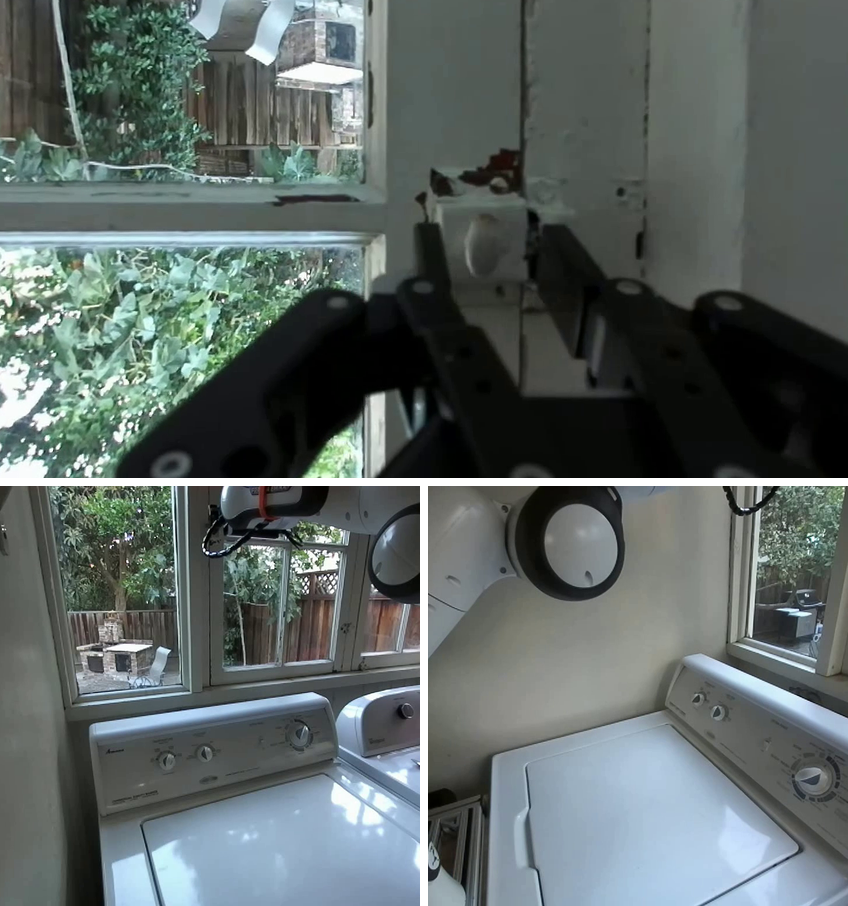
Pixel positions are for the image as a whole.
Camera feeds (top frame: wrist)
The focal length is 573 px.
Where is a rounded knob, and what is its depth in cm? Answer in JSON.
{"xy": [482, 240], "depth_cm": 17.6}
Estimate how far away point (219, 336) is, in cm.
305.8
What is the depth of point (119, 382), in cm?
306.4
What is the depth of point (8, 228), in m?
0.19
